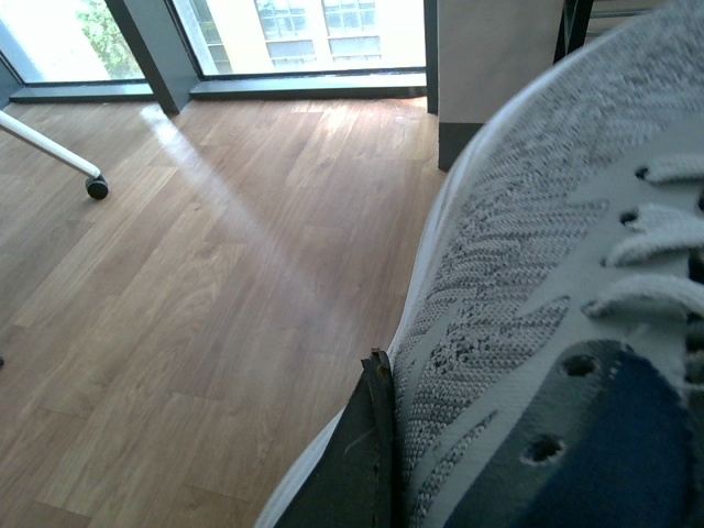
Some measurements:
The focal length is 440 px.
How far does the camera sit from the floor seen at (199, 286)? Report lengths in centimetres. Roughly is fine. Its depth is about 86 cm.
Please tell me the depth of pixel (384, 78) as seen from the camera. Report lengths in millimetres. Its depth is about 1215 mm.
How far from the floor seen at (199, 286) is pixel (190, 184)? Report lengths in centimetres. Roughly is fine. About 37 cm apart.
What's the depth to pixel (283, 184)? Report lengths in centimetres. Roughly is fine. The depth is 103 cm.
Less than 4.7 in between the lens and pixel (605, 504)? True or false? True.
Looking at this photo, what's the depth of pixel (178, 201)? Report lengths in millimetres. Somewhere near 1070 mm.
